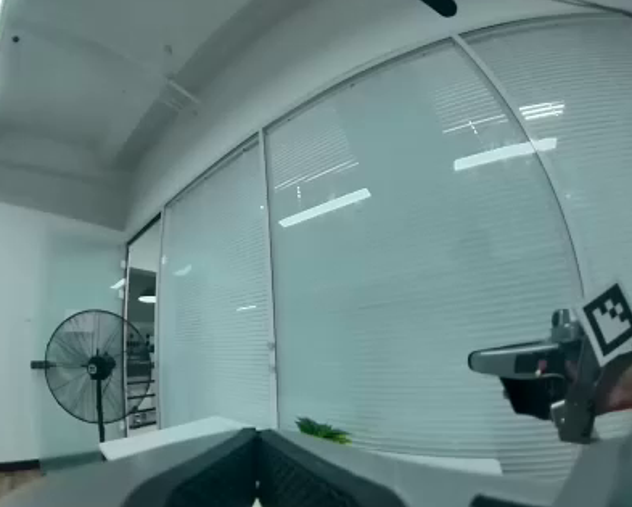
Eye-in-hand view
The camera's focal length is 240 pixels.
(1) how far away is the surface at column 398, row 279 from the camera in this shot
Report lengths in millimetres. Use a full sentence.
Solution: Looking through the camera, the surface at column 398, row 279 is about 823 mm away.
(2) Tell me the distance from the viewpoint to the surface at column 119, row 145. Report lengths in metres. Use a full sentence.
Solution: The surface at column 119, row 145 sits 2.104 m from the camera.
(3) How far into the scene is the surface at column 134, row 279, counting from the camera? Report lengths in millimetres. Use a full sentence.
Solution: Measured from the camera, the surface at column 134, row 279 is 2144 mm away.
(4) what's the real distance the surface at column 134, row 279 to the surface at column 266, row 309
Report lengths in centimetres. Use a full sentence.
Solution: The distance of the surface at column 134, row 279 from the surface at column 266, row 309 is about 205.2 cm.
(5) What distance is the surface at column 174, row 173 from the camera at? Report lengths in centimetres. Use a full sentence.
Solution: The surface at column 174, row 173 is at a depth of 184.7 cm.
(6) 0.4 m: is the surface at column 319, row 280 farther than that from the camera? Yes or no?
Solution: yes
